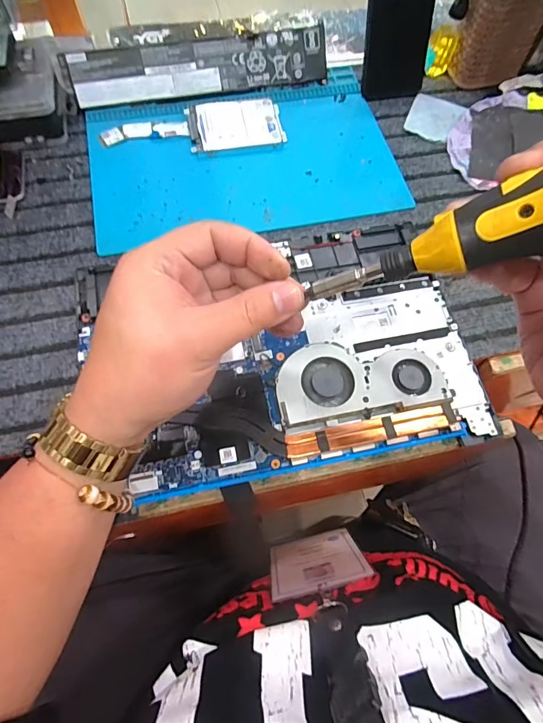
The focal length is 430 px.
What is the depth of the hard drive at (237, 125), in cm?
50.2
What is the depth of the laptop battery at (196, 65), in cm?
51.0
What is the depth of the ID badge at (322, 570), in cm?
43.5
